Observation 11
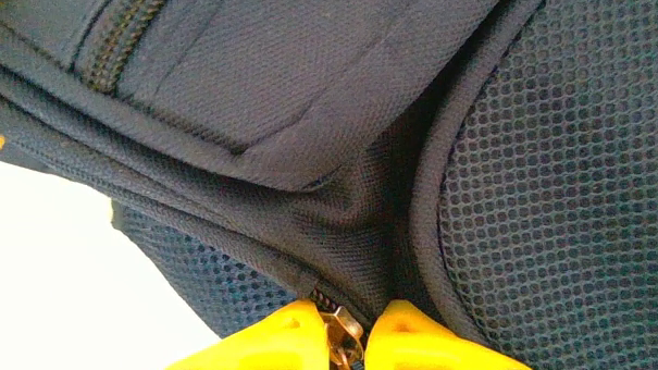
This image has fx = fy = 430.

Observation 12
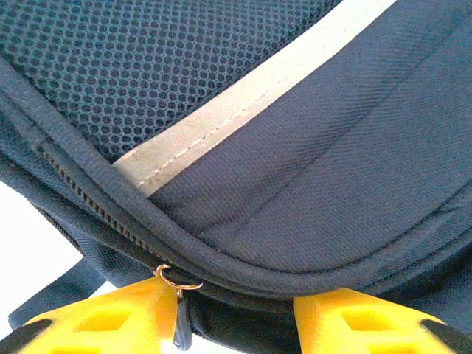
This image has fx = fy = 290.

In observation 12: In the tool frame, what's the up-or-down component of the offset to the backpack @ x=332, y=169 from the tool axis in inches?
up: 1.5 inches
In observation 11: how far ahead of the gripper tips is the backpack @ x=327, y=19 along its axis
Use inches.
approximately 0.5 inches
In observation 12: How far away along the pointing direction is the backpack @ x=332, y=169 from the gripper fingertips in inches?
approximately 0.3 inches
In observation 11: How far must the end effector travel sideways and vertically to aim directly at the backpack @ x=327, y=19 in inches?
left: 0.2 inches, up: 2.4 inches
